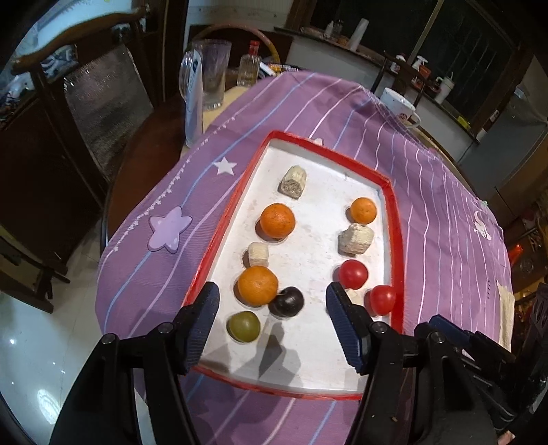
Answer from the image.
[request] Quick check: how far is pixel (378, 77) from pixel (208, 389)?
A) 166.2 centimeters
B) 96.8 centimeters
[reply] A
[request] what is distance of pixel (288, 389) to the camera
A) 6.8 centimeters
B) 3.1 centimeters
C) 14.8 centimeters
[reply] C
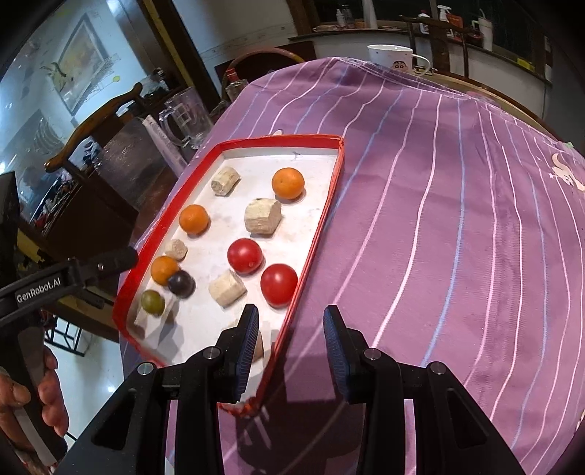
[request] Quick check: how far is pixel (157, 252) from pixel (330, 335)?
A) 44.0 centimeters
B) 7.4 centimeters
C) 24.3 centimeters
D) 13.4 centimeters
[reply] C
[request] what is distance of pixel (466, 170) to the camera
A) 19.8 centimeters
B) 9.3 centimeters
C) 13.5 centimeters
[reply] A
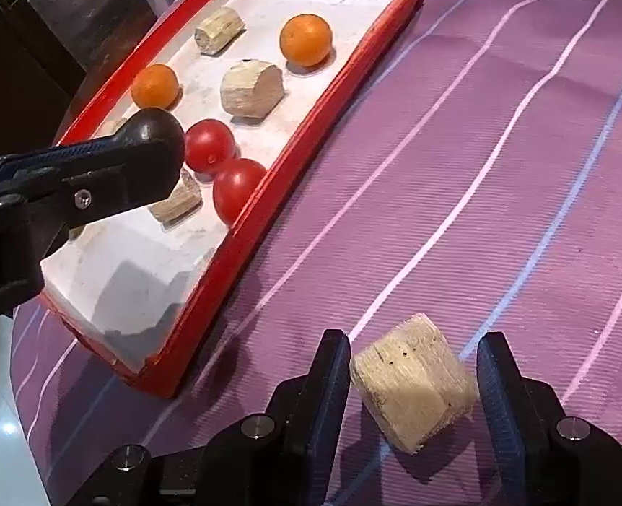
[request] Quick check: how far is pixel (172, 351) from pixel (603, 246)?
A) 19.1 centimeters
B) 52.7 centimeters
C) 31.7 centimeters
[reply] A
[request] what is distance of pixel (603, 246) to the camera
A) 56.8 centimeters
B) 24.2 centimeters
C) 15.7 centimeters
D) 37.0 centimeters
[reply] C
